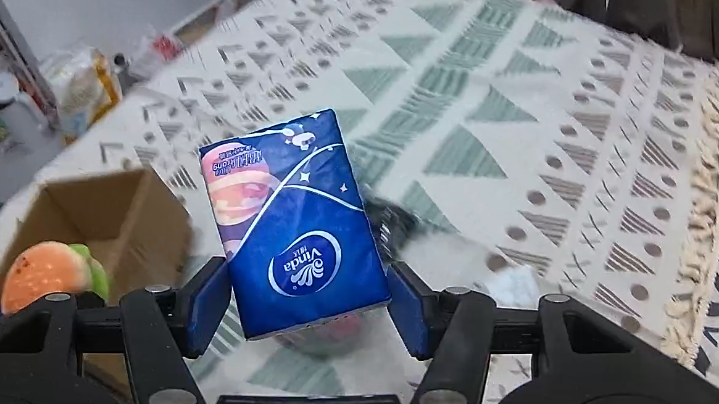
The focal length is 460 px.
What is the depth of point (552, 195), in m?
0.373
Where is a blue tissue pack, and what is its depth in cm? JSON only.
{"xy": [293, 232], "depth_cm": 13.4}
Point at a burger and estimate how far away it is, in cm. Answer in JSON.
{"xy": [46, 276], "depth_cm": 17.2}
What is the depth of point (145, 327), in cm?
7.9
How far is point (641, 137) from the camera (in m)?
0.381
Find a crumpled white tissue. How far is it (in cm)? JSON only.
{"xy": [518, 285], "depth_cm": 29.7}
